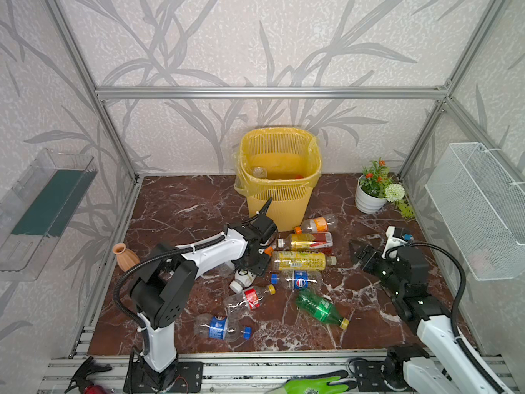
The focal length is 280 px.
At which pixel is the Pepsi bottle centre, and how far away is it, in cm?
(293, 279), 87.1 cm
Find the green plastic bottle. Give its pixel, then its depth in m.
(322, 308), 0.812 m
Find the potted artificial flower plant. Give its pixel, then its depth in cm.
(377, 186), 100.0 cm
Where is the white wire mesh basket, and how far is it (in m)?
(512, 237), 0.607 m
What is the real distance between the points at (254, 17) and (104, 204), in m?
0.82
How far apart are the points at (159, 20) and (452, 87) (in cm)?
94.4
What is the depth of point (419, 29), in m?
0.83
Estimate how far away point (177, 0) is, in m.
0.78
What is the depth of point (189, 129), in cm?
109.5
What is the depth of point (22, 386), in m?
0.69
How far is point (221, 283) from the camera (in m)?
0.92
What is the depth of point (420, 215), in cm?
114.5
